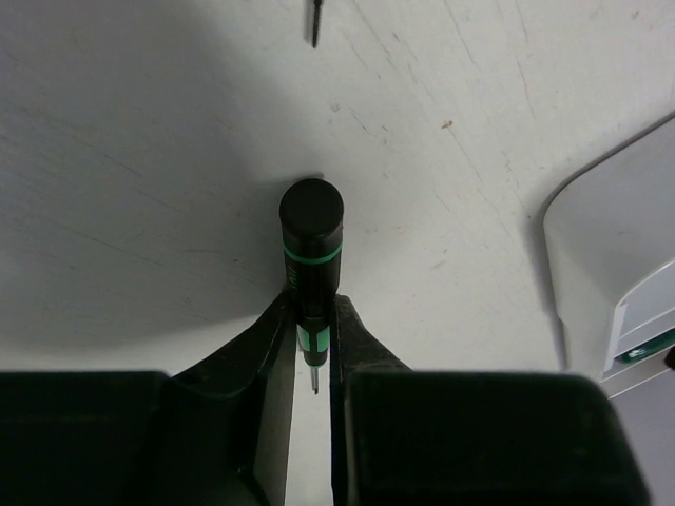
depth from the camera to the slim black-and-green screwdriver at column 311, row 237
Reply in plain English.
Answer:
That's 4.0 inches.
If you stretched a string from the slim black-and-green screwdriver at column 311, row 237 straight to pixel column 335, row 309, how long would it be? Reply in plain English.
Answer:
Close to 1.3 inches.
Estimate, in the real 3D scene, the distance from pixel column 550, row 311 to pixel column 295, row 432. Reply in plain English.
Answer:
approx 7.0 inches
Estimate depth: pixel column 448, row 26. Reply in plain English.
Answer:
3.6 inches from the camera.
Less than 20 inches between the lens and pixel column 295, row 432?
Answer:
Yep.
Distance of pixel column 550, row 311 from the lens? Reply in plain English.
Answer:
It's 10.0 inches away.
